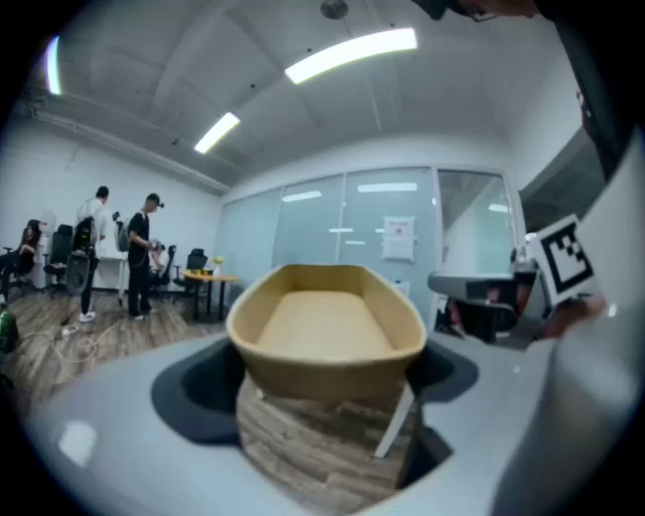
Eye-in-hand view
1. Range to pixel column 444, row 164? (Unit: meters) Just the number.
1.29
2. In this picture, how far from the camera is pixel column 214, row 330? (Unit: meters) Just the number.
1.67
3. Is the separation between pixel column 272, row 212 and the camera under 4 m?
Yes.
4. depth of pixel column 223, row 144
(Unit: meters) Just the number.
2.45
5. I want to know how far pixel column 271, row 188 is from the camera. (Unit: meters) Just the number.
2.37
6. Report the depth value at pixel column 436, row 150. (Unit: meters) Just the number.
1.34
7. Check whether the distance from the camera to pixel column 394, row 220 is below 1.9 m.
Yes.
